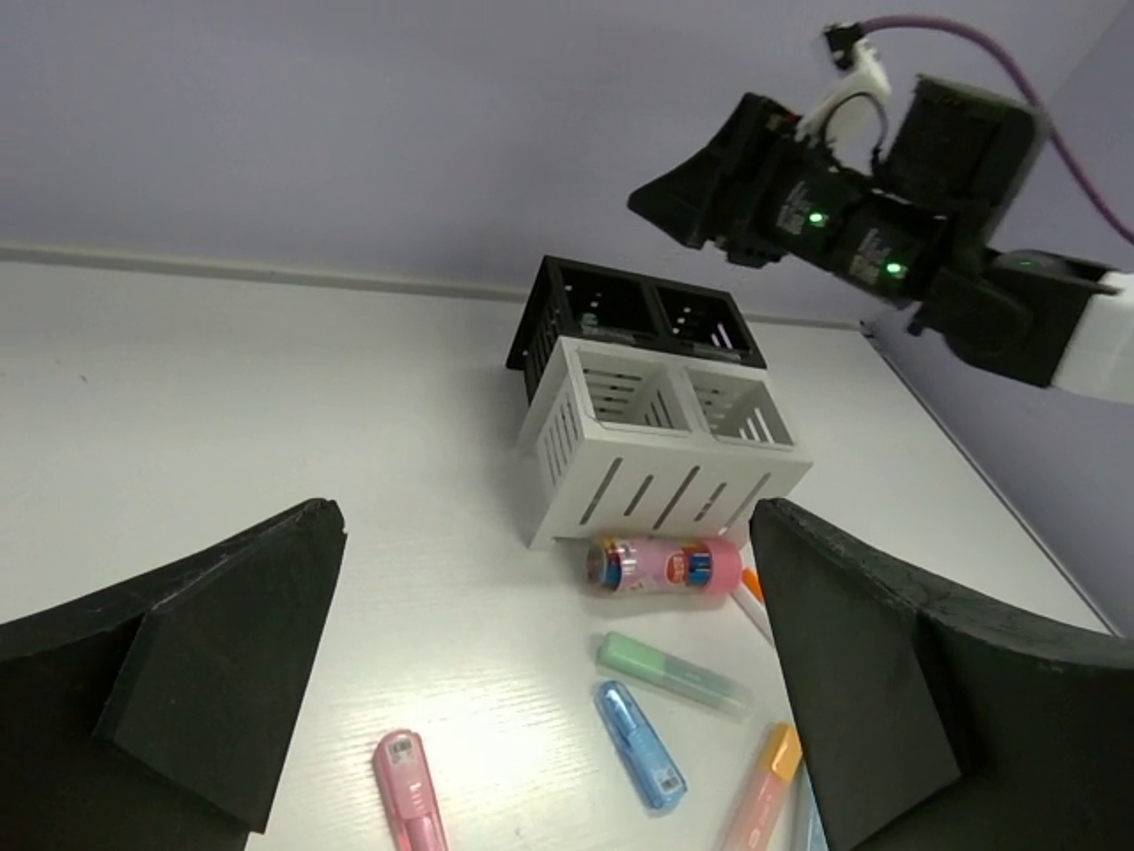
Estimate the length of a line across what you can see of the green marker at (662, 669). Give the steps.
Actual span ≈ 12.4 cm
Opposite edges: (597, 645), (751, 703)
Span in the image = √((751 − 597)² + (703 − 645)²) = 165 px
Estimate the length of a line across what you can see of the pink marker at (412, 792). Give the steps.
Actual span ≈ 2.7 cm
Opposite edges: (383, 800), (432, 787)
Span in the image = √((432 − 383)² + (800 − 787)²) = 51 px
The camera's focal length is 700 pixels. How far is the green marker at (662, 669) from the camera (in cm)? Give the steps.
Depth = focal length × actual span / span in the image = 700 × 12.4 / 165 = 52.6 cm
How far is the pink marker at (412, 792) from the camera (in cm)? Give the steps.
Depth = focal length × actual span / span in the image = 700 × 2.7 / 51 = 37.1 cm
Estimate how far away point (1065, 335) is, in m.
0.358
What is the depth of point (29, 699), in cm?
6.5
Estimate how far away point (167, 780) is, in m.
0.087
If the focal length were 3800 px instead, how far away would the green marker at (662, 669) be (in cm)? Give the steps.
Depth = focal length × actual span / span in the image = 3800 × 12.4 / 165 = 285.6 cm
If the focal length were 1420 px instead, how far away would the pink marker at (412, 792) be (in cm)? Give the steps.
Depth = focal length × actual span / span in the image = 1420 × 2.7 / 51 = 75.2 cm
